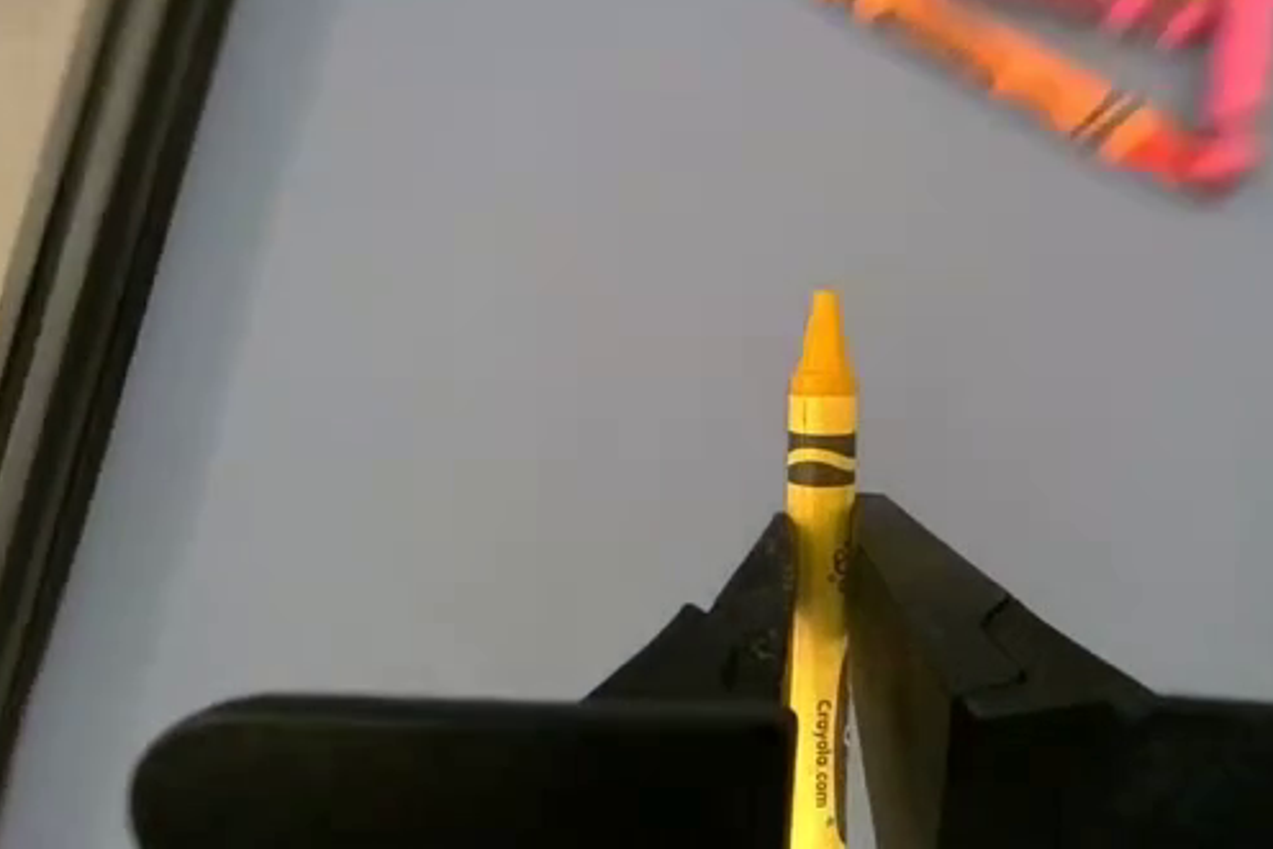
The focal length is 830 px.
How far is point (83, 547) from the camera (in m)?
0.20
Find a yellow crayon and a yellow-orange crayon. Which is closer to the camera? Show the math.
Yellow crayon: pixel (817, 524), depth ~ 9.5 cm
Yellow-orange crayon: pixel (1102, 116), depth ~ 16.8 cm
Compare the depths: 9.5 < 16.8
Closer to the camera: yellow crayon
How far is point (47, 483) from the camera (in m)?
0.19
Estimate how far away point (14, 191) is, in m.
0.19
